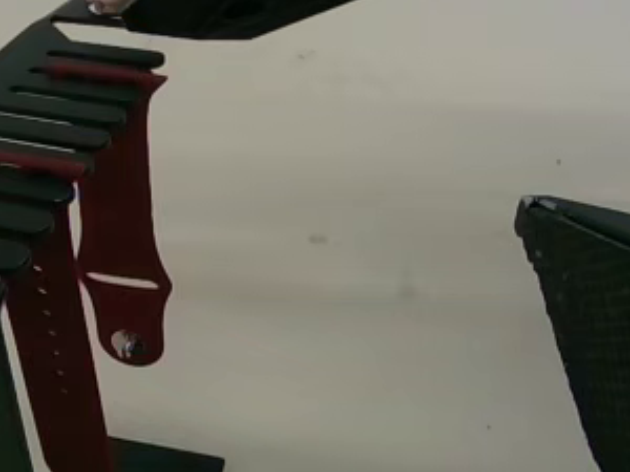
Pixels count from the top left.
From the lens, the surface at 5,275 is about 0.128 m away.
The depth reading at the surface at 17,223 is 0.140 m.
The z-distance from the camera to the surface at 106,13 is 0.196 m.
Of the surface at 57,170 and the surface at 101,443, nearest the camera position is the surface at 57,170.
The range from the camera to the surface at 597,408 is 0.096 m.
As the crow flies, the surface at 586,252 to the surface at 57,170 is 0.100 m.
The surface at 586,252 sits 0.093 m from the camera.
